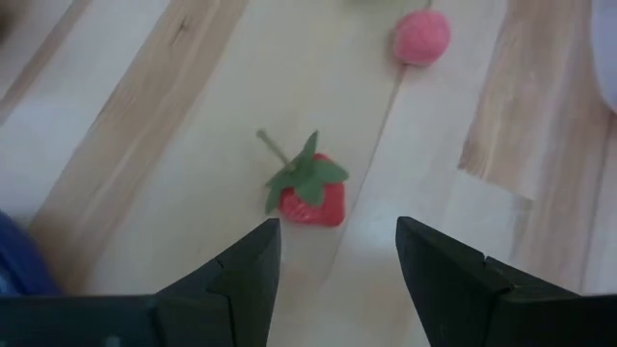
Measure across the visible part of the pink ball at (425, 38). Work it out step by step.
Actual size ≈ 2.8 cm
Edges: (393, 38), (450, 38)
Apparent size = 450 − 393 = 57 px
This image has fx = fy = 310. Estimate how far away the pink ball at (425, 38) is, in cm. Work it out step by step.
Depth = focal length × actual size ÷ apparent size = 310 × 2.8 ÷ 57 = 15.2 cm
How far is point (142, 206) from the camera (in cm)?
14.6
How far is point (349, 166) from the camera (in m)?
0.16
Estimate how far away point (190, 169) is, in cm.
15.1
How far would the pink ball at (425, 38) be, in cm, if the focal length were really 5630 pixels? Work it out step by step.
Depth = focal length × actual size ÷ apparent size = 5630 × 2.8 ÷ 57 = 276.6 cm
